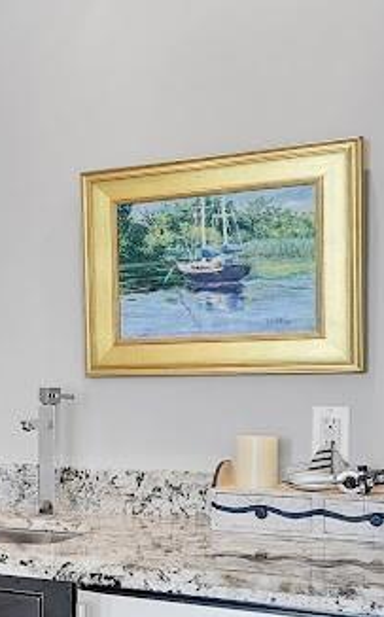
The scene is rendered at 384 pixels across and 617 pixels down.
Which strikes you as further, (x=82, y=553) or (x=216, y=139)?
(x=216, y=139)

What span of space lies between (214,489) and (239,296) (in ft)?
1.64

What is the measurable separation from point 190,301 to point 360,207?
500 mm

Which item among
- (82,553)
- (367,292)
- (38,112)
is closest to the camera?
(82,553)

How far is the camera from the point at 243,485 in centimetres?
193

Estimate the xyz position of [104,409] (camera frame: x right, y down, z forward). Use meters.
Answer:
(-0.24, 0.28, 2.23)

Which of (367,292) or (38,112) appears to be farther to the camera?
(38,112)

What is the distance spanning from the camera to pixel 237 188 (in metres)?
2.10

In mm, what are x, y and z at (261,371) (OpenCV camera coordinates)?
(177, 163, 2029)

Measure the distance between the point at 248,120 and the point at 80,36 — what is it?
58cm

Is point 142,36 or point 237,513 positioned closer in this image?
point 237,513

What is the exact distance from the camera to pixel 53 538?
6.48ft

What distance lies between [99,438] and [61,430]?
12cm

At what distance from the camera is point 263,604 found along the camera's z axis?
4.64 feet

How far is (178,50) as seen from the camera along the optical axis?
2227 mm

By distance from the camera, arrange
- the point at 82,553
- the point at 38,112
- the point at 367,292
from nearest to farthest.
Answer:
the point at 82,553 < the point at 367,292 < the point at 38,112

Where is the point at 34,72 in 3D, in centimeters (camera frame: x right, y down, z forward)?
(-45, -67, 240)

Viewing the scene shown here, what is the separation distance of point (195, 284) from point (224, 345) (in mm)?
181

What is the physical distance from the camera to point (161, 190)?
219cm

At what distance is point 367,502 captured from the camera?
5.66 feet

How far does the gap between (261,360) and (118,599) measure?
740mm

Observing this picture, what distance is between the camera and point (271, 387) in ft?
6.70

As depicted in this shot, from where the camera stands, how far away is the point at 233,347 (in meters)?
2.07
